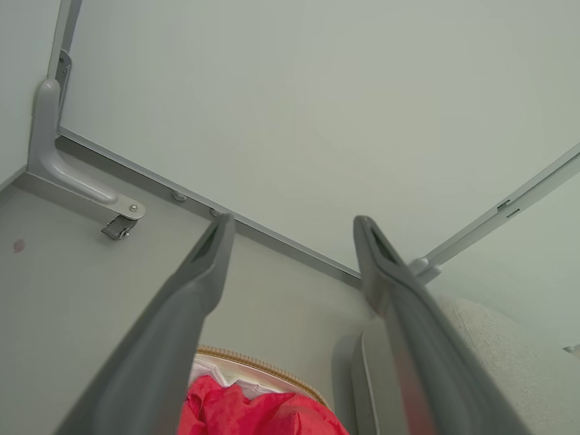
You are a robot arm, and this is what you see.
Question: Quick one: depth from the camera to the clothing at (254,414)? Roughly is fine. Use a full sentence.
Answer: The estimated depth of the clothing at (254,414) from the camera is 0.41 m.

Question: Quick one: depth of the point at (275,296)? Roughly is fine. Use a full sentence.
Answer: The estimated depth of the point at (275,296) from the camera is 0.75 m.

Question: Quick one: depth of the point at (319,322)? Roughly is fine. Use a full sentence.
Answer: The estimated depth of the point at (319,322) from the camera is 0.78 m.

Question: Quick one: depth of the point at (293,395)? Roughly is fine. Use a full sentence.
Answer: The estimated depth of the point at (293,395) from the camera is 0.45 m.

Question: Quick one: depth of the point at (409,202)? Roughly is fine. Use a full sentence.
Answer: The estimated depth of the point at (409,202) from the camera is 0.74 m.

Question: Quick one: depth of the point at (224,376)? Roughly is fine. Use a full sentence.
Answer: The estimated depth of the point at (224,376) from the camera is 0.44 m.

